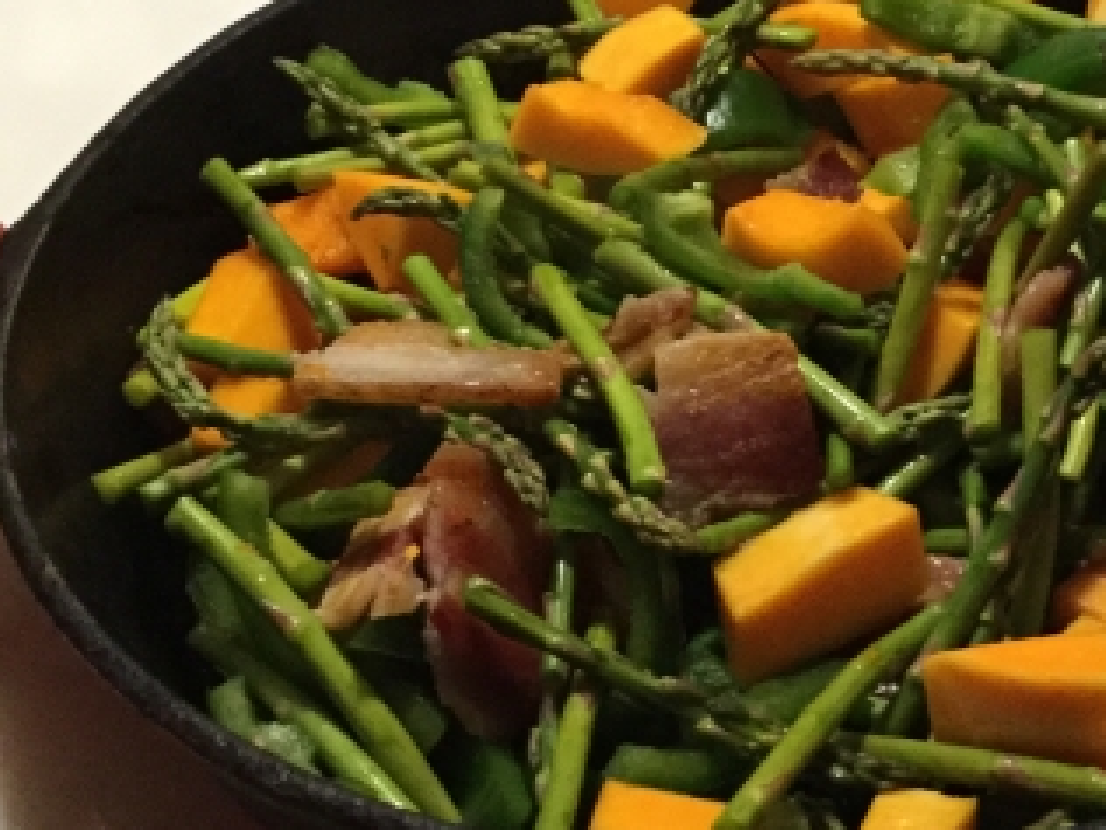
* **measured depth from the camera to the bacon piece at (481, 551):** 550 millimeters
